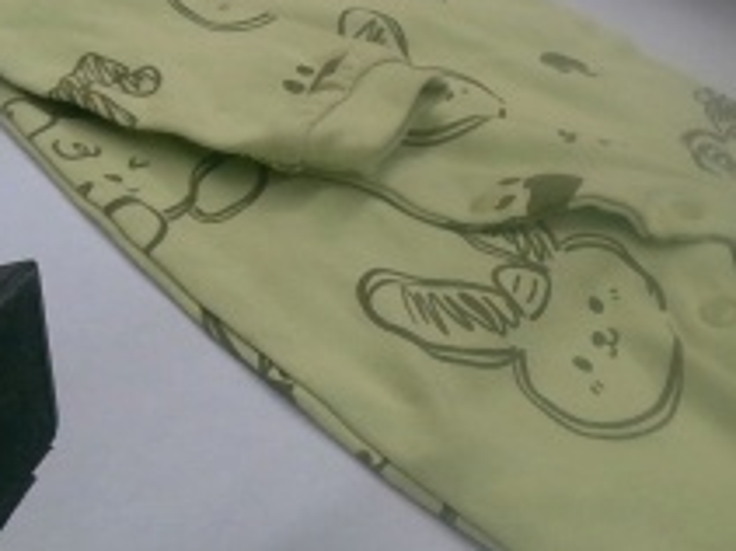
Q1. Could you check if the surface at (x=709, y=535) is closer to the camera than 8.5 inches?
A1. yes

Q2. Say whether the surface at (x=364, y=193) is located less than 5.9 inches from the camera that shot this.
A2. no

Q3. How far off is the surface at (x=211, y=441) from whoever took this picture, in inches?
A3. 6.4

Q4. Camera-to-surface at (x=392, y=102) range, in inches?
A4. 9.1

